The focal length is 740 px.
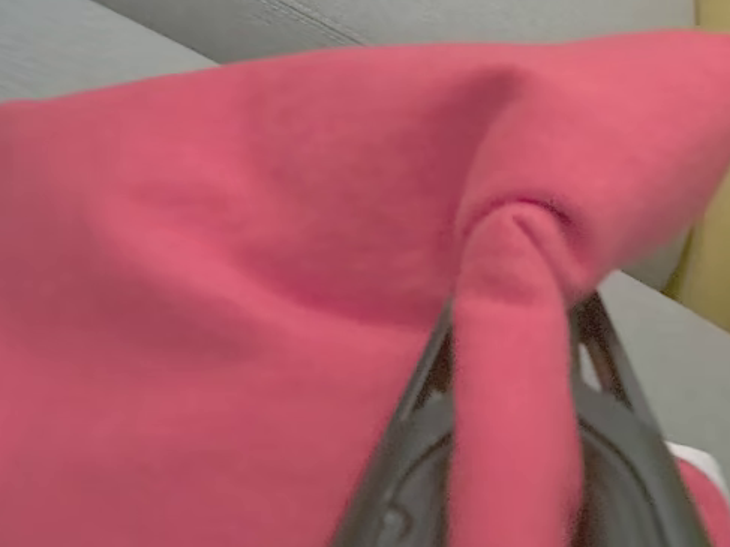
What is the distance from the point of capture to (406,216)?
11.2 cm

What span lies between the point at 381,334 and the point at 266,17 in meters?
0.405

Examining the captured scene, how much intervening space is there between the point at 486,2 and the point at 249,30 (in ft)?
0.540

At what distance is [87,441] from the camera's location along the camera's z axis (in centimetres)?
11.7

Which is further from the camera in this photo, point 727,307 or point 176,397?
point 727,307

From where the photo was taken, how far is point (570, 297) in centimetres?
8.6

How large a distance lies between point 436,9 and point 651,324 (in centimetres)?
25.9

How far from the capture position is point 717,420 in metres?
0.327

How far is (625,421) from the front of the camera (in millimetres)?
75

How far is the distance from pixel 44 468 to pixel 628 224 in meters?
0.090

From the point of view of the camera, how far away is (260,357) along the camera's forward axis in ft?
0.364

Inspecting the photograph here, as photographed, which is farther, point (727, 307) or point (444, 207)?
point (727, 307)

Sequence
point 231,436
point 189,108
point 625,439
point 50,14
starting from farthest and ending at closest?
point 50,14
point 189,108
point 231,436
point 625,439

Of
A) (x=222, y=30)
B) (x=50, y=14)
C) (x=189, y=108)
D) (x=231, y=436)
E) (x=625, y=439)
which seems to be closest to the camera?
(x=625, y=439)

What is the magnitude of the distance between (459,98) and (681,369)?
285 millimetres

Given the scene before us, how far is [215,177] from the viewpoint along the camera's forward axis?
132 mm

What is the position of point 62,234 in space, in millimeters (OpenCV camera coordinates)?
(-51, -7, 140)

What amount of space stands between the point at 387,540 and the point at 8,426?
0.080 meters

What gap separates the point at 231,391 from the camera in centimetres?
11.0

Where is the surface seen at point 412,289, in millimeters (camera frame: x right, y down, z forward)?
(7, 2, 110)

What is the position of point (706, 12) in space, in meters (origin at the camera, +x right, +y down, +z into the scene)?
(0.382, -0.296, 0.768)

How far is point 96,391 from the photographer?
4.79 inches

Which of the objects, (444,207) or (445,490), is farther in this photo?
(444,207)
